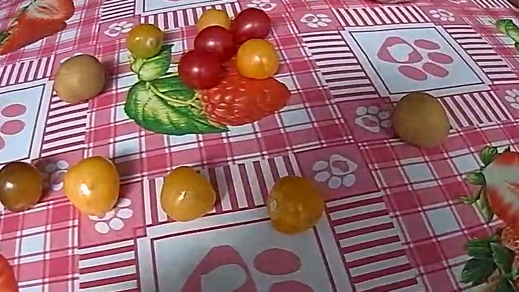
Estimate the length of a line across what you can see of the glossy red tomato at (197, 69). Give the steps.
Real size ≈ 2.4 cm
Opposite edges: (177, 66), (223, 73)
Size in the image = √((223 − 177)² + (73 − 66)²) = 47 px
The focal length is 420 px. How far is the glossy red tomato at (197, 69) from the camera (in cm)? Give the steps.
Distance = focal length × real size ÷ size in the image = 420 × 2.4 ÷ 47 = 21.4 cm
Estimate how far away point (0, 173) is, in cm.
15.7
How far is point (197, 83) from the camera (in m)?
0.204
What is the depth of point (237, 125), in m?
0.197
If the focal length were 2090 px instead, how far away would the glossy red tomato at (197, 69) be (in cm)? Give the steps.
Distance = focal length × real size ÷ size in the image = 2090 × 2.4 ÷ 47 = 106.7 cm
